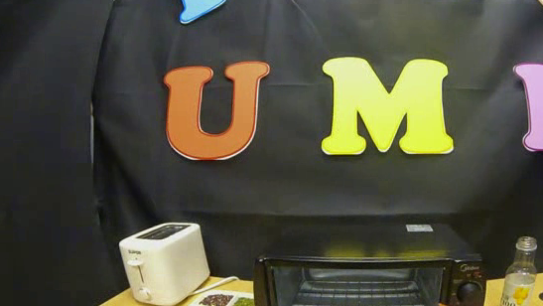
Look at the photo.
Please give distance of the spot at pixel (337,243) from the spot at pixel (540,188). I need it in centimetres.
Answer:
61.2
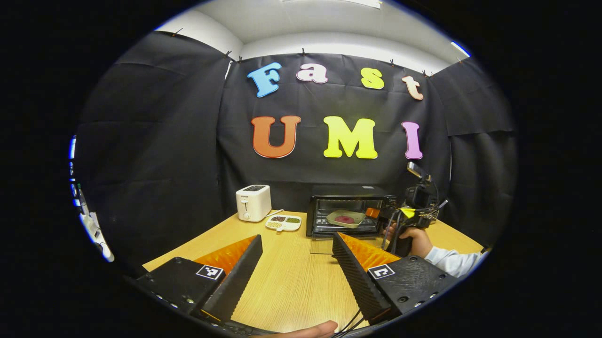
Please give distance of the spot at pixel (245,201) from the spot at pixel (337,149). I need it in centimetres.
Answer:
59.8
